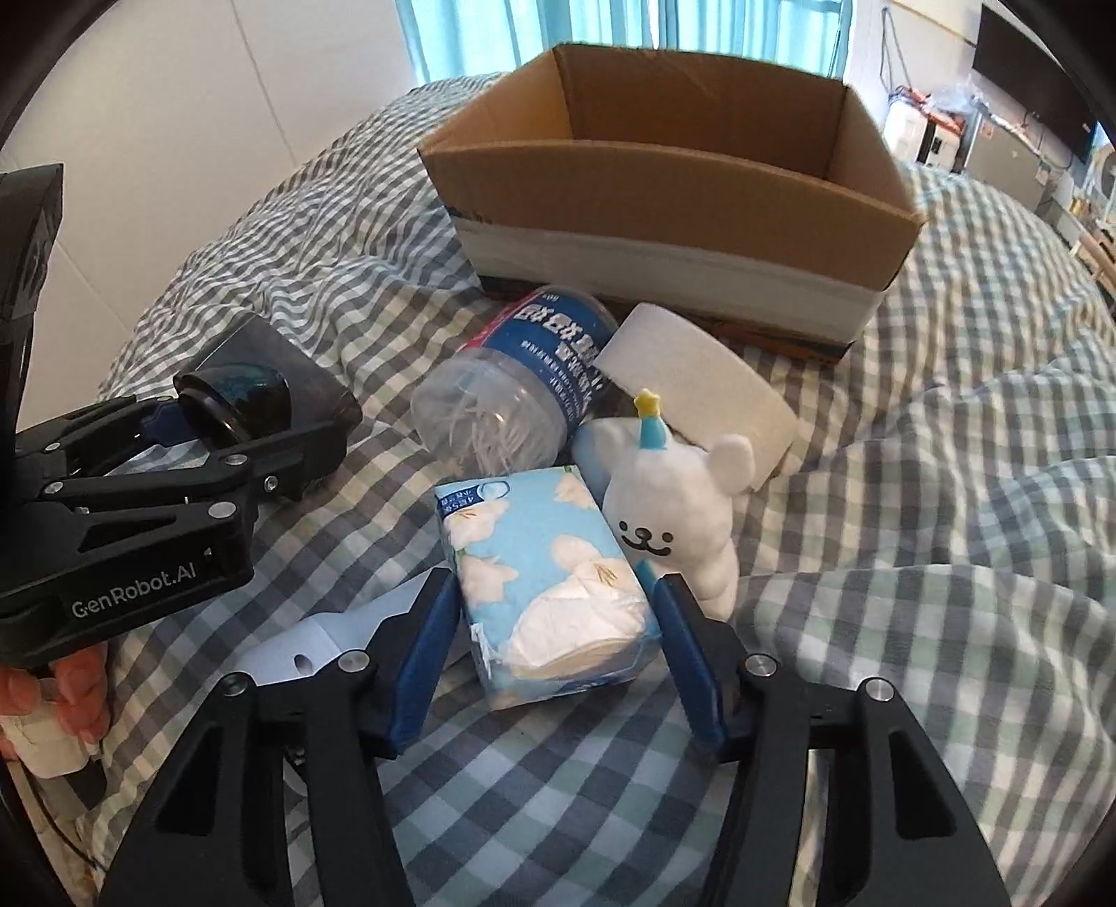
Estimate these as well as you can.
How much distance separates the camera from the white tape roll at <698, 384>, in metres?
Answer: 0.127
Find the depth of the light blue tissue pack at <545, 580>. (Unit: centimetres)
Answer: 10.8
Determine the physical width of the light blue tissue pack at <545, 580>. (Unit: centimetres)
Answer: 4.5
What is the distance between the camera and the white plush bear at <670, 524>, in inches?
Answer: 4.8
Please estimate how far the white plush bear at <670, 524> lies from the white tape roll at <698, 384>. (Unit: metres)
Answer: 0.044
